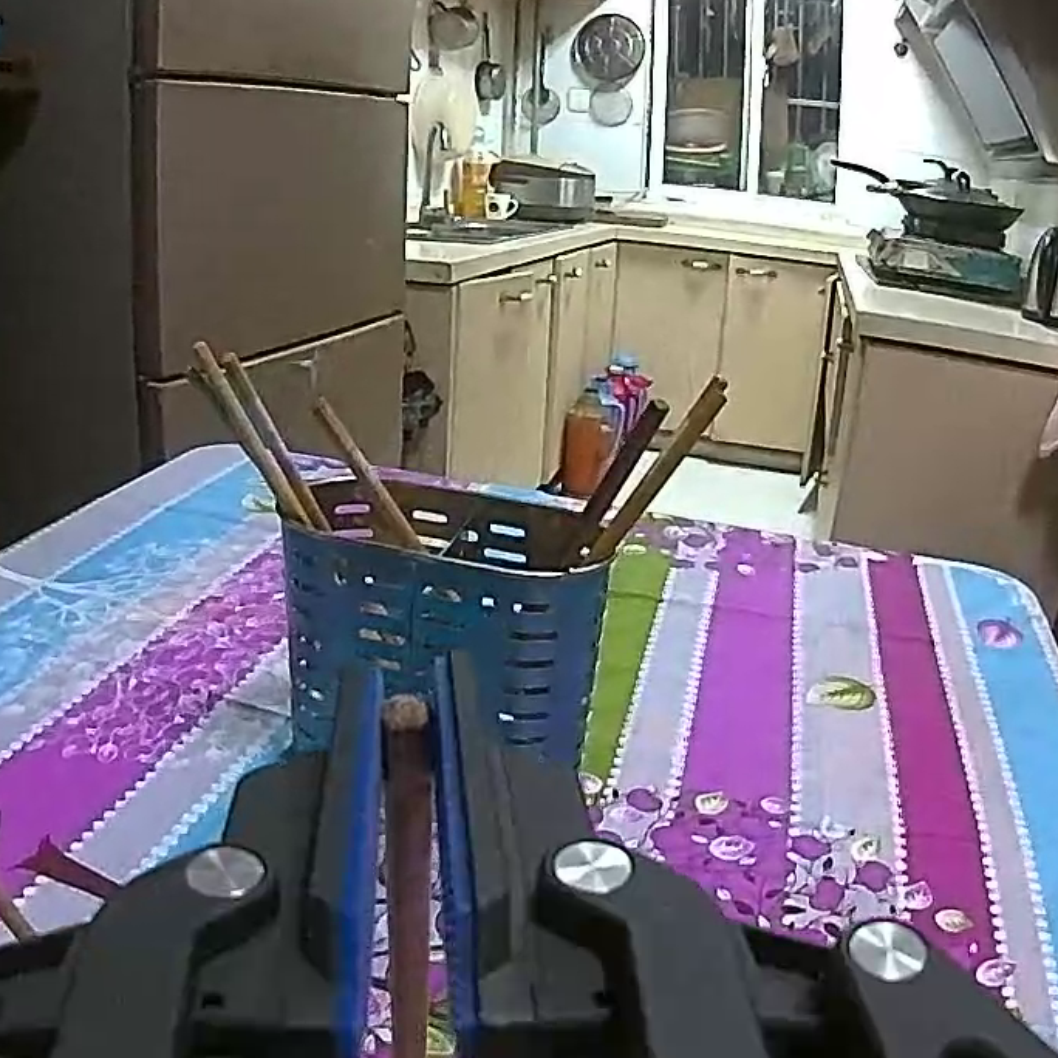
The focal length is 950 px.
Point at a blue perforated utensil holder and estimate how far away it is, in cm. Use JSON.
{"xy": [494, 599], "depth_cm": 37.8}
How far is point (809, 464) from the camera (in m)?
2.965
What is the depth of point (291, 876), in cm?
8.2
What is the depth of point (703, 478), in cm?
306.2
